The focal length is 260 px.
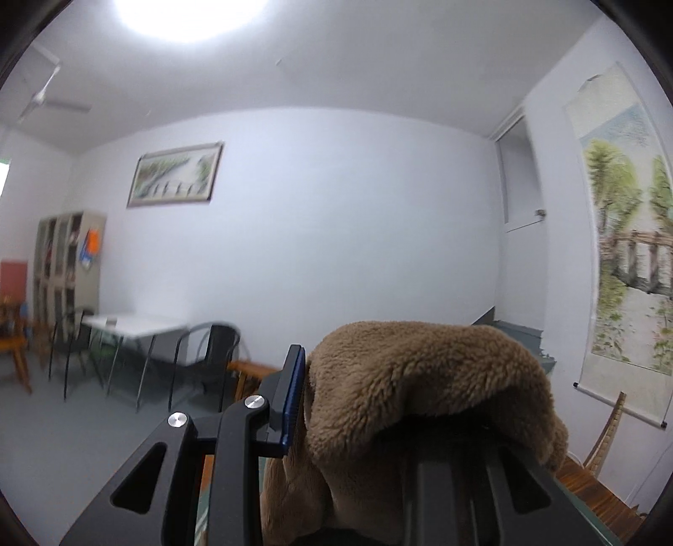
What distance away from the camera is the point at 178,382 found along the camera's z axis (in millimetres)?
2179

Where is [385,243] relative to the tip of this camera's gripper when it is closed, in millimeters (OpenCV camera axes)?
(457, -390, 2002)

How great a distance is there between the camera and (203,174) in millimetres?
2156

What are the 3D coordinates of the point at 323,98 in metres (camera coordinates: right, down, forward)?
(-0.079, -1.796, 2.005)

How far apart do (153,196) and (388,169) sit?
242.2 centimetres

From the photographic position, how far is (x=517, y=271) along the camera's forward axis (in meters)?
1.834

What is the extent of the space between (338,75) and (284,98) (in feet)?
2.027

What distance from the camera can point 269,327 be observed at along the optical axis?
212.8 centimetres

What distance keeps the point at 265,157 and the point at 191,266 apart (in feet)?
4.054

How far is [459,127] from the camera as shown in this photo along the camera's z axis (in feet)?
6.909

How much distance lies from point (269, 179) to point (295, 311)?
3.977 ft

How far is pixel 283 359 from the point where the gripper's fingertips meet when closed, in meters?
2.118

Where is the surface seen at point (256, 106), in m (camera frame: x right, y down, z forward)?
(-0.773, -1.843, 2.109)

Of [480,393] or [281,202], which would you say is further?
[281,202]

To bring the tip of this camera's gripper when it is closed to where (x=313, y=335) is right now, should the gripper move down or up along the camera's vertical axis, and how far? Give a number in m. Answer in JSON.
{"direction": "down", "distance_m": 0.383}

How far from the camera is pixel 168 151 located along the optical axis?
2161 mm

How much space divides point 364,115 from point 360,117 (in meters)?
0.051

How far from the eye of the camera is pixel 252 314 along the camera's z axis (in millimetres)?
2132

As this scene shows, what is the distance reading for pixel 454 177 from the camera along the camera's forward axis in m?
2.131

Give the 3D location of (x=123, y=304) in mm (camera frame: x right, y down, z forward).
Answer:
(-2289, 209, 2156)

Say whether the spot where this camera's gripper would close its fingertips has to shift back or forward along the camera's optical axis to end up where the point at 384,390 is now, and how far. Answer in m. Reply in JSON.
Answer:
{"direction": "back", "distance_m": 0.067}

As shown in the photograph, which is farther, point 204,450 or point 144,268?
point 144,268

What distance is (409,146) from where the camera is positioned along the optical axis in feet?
7.032

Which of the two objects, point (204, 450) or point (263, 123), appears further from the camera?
point (263, 123)

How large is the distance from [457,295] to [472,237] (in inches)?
22.31
